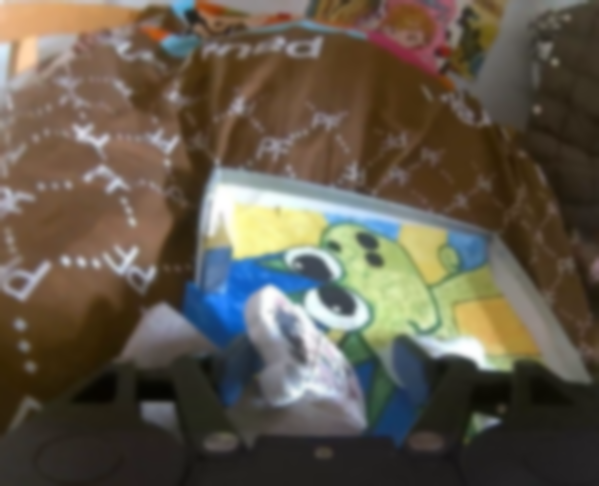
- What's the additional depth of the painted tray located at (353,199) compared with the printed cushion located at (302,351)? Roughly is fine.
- About 20 centimetres further away.
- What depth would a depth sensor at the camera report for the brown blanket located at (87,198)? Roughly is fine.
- Approximately 18 centimetres.
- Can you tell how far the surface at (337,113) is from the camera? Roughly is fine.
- Estimated at 40 centimetres.
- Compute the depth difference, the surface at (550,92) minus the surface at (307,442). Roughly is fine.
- by 54 centimetres
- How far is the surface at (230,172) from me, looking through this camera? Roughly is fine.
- It's roughly 29 centimetres from the lens.
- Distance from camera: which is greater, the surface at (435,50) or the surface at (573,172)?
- The surface at (435,50), I'd say.
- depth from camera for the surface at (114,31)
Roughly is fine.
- The depth is 47 centimetres.
